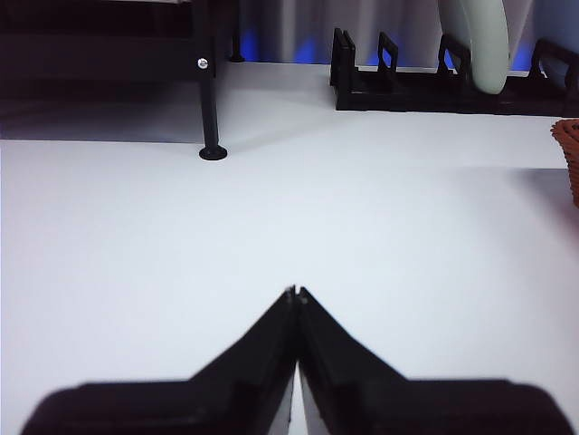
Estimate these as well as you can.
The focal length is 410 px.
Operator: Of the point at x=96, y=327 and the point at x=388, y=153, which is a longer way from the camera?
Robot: the point at x=388, y=153
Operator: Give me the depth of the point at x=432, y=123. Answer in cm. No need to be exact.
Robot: approximately 52 centimeters
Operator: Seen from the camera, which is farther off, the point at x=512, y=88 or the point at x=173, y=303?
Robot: the point at x=512, y=88
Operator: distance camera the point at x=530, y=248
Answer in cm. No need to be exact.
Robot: approximately 32 centimeters
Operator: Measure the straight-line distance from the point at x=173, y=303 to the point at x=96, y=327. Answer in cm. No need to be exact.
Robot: approximately 4 centimeters
